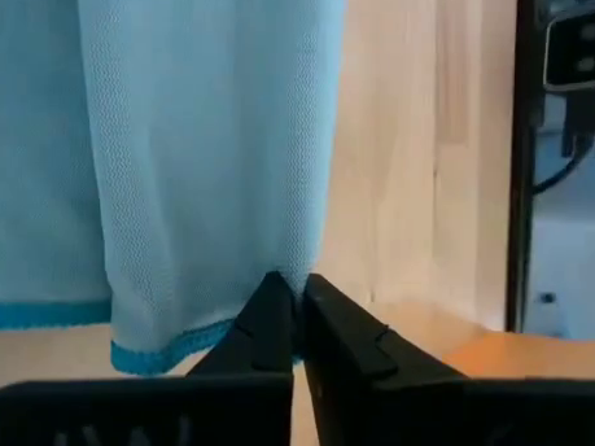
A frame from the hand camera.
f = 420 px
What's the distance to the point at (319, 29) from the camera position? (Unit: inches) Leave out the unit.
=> 4.2
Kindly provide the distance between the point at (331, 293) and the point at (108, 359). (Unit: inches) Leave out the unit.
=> 2.8
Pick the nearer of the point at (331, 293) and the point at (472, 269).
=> point at (331, 293)
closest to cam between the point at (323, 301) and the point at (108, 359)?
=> point at (323, 301)
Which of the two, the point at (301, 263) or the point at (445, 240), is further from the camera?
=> point at (445, 240)
